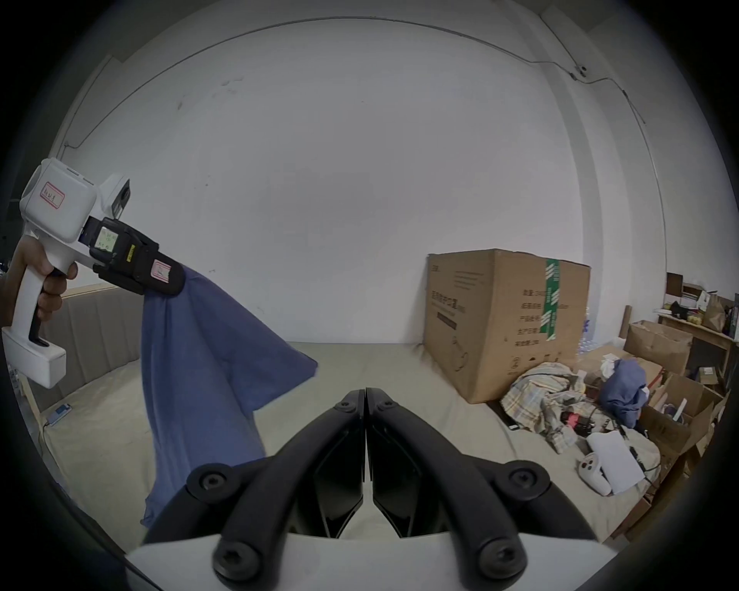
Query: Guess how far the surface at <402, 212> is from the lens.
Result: 1109 mm.
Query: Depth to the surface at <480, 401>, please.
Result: Looks like 617 mm.
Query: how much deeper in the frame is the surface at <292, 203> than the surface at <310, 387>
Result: That's about 360 mm.
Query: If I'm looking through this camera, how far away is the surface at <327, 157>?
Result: Depth: 1037 mm.
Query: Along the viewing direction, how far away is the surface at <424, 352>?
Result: The depth is 1065 mm.
